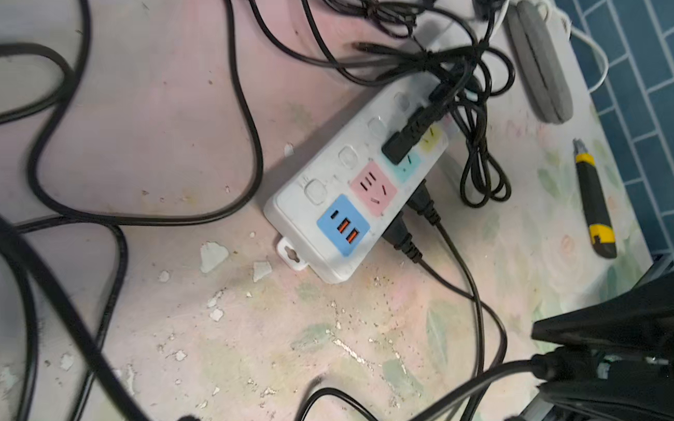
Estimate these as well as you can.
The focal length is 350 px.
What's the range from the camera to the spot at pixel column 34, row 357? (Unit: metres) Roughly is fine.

Depth: 0.19 m.

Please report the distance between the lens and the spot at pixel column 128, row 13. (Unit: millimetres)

253 mm, roughly.

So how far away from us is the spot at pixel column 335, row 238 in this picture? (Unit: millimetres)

Close to 252 mm.

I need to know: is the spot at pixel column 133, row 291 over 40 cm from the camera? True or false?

False

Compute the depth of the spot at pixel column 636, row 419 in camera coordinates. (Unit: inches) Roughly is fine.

It's about 5 in away.

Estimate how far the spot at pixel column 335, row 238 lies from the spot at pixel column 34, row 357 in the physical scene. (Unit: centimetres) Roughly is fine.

Best guess: 18 cm.

